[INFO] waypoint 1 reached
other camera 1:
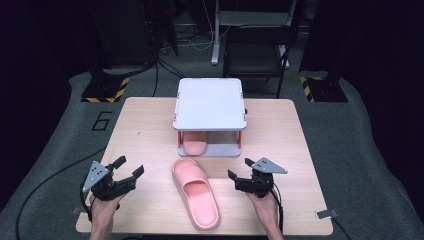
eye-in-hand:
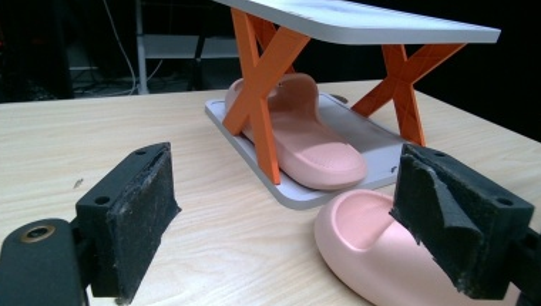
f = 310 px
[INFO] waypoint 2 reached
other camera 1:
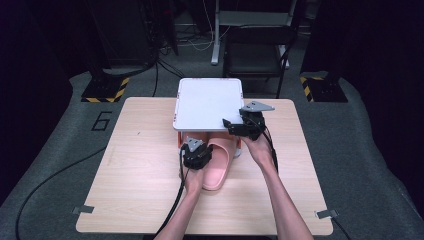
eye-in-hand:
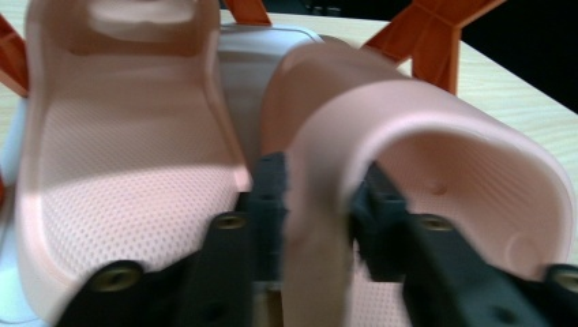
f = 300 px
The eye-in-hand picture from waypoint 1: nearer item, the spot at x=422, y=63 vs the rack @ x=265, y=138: rack @ x=265, y=138
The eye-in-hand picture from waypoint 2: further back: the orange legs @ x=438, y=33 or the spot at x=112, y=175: orange legs @ x=438, y=33
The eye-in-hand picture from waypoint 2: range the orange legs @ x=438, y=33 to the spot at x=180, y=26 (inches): 7.1
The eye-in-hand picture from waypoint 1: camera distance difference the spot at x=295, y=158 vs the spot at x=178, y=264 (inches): 3.3
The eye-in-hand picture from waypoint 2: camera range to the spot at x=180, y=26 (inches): 8.8
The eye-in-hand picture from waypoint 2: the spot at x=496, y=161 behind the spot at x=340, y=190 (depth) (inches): 1.1
